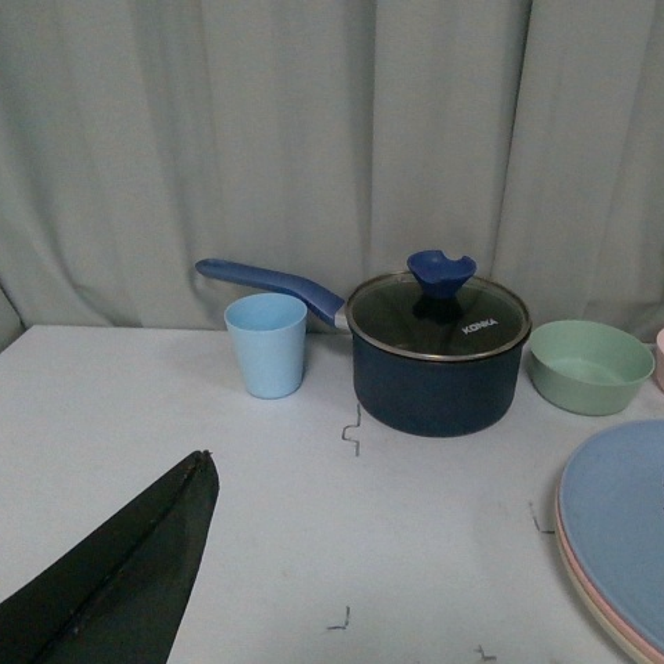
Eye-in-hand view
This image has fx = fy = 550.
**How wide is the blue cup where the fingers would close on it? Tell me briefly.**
Approximately 63 millimeters.

